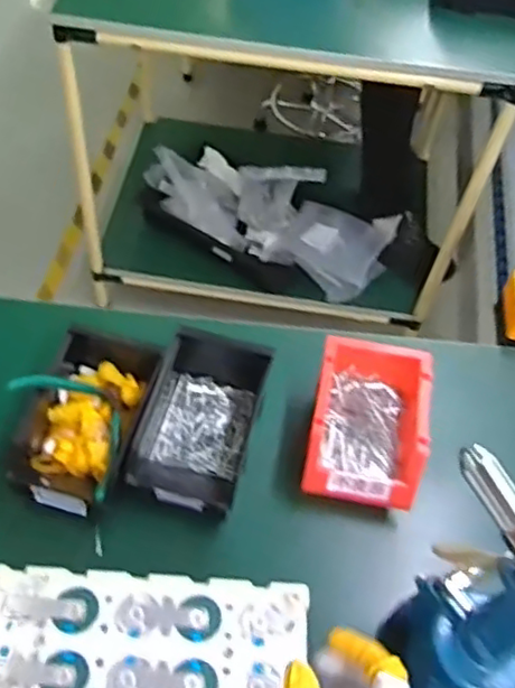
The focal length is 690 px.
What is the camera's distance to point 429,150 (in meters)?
2.152

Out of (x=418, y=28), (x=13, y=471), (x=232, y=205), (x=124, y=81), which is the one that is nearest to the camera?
(x=13, y=471)

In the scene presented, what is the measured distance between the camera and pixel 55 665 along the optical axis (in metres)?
0.443

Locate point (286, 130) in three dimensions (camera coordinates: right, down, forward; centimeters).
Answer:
(9.5, -72.8, 244.3)

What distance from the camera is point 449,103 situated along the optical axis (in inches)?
78.69

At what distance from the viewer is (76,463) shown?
0.677m

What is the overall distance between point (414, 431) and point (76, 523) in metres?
0.340

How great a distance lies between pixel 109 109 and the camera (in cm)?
230.4

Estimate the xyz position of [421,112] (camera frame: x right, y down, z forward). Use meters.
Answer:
(0.519, -0.731, 2.292)

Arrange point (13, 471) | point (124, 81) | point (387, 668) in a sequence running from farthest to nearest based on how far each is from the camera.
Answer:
point (124, 81) > point (13, 471) > point (387, 668)

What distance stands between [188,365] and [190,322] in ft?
0.233

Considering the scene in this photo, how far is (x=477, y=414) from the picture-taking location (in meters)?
0.831

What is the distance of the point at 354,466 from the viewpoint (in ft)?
2.264

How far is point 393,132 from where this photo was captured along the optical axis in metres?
1.891

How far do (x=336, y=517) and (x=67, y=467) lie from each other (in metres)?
0.279

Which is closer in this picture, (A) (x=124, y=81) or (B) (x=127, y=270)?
(B) (x=127, y=270)

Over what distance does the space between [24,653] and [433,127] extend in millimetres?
1988

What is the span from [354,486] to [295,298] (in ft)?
3.518

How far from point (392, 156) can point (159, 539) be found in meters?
1.502

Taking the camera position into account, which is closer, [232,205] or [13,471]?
[13,471]

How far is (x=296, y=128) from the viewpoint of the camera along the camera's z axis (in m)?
2.447

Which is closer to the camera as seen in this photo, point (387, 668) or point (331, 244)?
point (387, 668)

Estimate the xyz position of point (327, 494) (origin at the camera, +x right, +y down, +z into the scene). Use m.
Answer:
(0.069, 0.150, 0.678)
